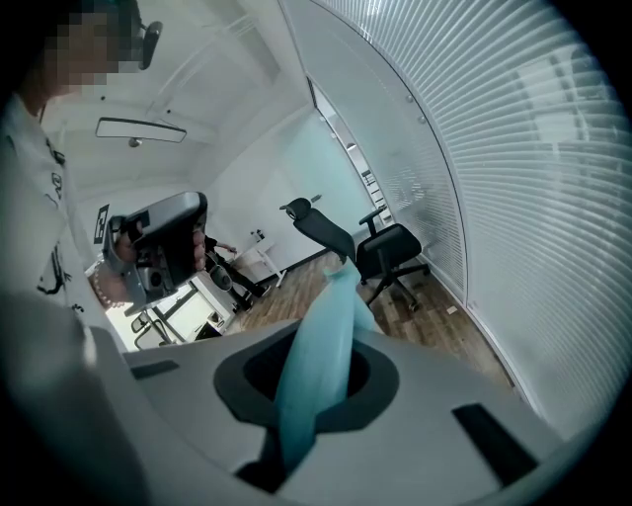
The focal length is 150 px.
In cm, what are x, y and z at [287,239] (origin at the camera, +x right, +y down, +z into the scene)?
(-57.2, -16.2, 294.9)

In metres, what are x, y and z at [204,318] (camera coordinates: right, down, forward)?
(-2.095, 1.338, 2.255)

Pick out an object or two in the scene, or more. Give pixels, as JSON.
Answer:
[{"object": "dustpan", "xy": [331, 310]}]

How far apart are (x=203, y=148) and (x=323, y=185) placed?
9.057 feet

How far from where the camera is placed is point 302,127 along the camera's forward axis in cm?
213.6

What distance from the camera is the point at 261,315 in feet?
7.100

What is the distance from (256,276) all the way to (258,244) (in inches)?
42.04

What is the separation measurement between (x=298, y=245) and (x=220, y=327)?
7.243 ft

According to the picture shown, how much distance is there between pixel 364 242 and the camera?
1.371m

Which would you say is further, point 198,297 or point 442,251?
point 198,297

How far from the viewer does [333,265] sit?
239.5cm

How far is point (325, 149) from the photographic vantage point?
224.2 centimetres

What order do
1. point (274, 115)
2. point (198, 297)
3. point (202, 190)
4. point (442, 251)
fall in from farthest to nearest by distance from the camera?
point (202, 190)
point (198, 297)
point (274, 115)
point (442, 251)

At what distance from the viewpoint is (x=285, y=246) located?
3.014m

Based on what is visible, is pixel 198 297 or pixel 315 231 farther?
pixel 198 297

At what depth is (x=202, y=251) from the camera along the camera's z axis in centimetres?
16.8

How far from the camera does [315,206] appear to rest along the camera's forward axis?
2625 millimetres

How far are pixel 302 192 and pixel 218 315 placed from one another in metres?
2.873
